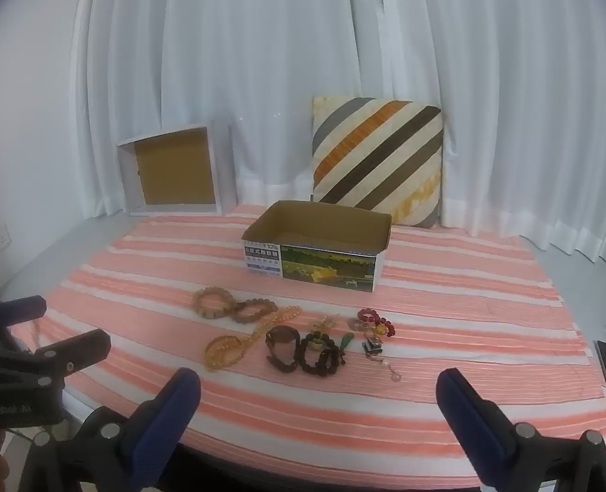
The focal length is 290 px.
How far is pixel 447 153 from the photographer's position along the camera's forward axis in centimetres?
72.8

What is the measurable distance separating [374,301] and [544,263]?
61.8cm

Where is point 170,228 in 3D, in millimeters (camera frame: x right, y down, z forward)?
(-427, -66, 853)

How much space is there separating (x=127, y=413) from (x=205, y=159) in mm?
827

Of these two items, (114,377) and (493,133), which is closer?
(114,377)

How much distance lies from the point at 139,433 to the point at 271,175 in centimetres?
87.2

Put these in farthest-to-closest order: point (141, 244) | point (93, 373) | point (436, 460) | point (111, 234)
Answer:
point (111, 234)
point (141, 244)
point (93, 373)
point (436, 460)

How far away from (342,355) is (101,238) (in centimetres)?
92.7

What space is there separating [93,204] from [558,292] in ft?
5.677

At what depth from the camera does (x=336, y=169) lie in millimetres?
801

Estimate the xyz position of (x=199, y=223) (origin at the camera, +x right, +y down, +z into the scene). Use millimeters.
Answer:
(-330, -80, 873)

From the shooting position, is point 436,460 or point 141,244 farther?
point 141,244

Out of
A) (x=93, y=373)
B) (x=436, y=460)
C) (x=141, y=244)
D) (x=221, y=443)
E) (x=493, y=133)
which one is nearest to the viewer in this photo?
(x=436, y=460)

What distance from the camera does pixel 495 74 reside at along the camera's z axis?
21.32 inches

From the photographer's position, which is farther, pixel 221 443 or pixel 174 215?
pixel 174 215

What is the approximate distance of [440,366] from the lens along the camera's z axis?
1.188 ft

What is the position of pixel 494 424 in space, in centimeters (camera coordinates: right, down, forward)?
(5.7, 5.1, 5.7)

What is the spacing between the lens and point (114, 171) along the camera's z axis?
980 millimetres

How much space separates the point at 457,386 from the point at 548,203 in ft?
3.160

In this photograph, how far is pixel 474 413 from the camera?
0.066 meters

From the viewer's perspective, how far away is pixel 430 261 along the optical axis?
63.6 cm

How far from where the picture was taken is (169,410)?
2.95 inches

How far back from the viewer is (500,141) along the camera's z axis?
0.648m
